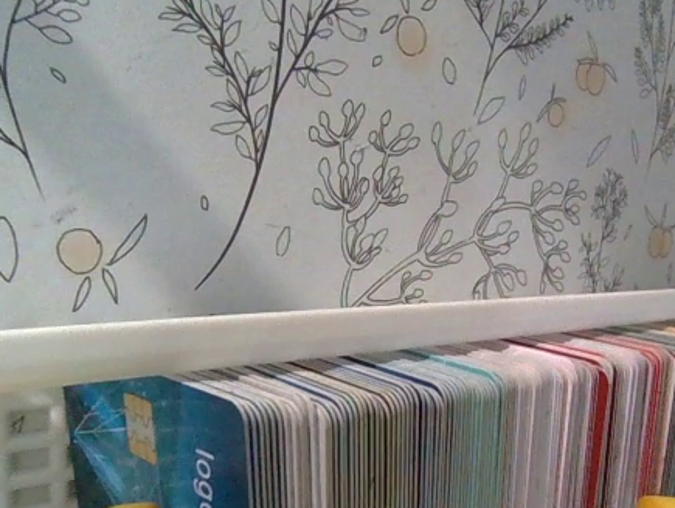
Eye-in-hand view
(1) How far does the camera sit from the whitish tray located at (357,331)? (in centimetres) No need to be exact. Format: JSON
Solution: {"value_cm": 10}
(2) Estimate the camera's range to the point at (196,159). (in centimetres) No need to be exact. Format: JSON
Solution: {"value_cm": 13}
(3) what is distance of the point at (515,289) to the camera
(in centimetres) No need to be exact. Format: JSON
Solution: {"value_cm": 18}
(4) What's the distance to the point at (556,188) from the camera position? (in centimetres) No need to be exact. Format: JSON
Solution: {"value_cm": 18}
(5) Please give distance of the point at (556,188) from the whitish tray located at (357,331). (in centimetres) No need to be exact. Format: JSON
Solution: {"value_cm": 11}
